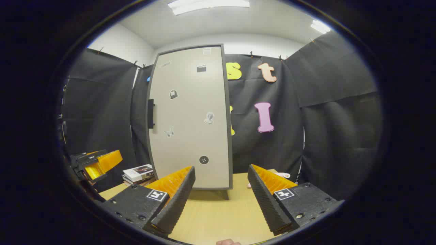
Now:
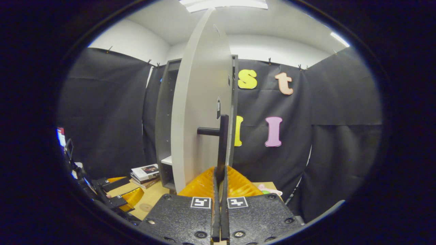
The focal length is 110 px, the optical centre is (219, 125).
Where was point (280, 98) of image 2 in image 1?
[265, 86]
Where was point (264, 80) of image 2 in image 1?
[248, 71]
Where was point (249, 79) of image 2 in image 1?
[234, 71]
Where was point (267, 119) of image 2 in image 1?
[256, 105]
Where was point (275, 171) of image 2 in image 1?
[274, 158]
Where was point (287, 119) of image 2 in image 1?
[275, 104]
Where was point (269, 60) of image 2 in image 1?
[250, 53]
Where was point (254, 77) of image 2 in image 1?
[239, 69]
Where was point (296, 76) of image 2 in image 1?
[277, 65]
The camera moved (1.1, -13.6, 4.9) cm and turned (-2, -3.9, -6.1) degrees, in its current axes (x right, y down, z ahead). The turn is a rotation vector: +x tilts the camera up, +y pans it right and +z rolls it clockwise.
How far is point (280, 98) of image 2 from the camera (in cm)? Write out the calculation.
Match in image 1: (265, 86)
Lens distortion: too large to triangulate
Estimated depth: about 85.9 cm
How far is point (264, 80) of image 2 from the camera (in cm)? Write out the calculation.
Match in image 1: (248, 71)
Lens distortion: too large to triangulate
Estimated depth: about 91.1 cm
